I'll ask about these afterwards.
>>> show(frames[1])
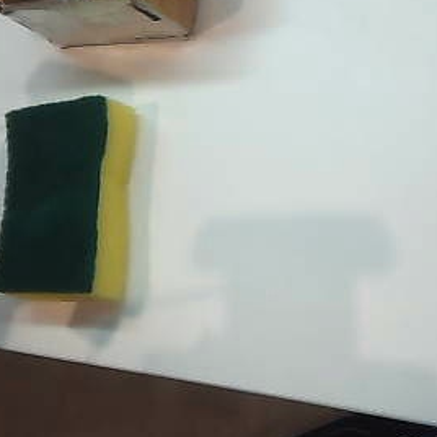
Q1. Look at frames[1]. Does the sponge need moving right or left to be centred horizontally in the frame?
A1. right

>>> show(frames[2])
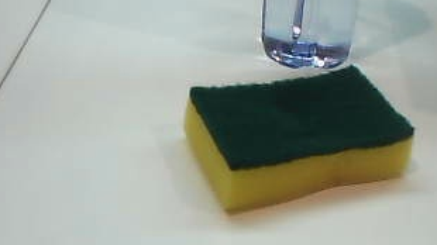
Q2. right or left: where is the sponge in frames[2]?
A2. right

